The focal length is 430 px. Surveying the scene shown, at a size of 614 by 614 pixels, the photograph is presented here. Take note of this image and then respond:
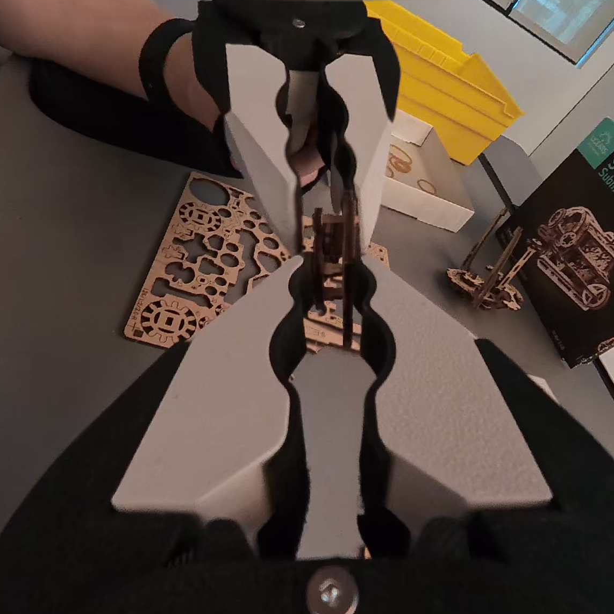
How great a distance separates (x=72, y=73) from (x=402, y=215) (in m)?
0.32

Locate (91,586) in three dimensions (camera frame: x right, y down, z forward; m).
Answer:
(-0.027, 0.035, 0.058)

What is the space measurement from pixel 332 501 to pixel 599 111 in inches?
144.97

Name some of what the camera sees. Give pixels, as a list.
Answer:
- window (571, 11)

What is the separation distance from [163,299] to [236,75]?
136 mm

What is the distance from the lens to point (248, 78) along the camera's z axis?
0.18 meters

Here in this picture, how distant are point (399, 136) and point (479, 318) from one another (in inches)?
12.13

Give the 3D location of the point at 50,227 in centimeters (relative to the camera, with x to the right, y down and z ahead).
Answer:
(-15.0, -4.8, 26.6)

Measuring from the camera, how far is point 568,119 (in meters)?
3.10

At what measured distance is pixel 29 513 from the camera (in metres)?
0.07

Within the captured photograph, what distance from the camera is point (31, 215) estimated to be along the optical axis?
26.6 cm

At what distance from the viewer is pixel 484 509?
6.2cm

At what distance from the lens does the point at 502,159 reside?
73.5 centimetres

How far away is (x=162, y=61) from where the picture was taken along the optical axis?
28.9 centimetres

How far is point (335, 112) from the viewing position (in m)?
0.19
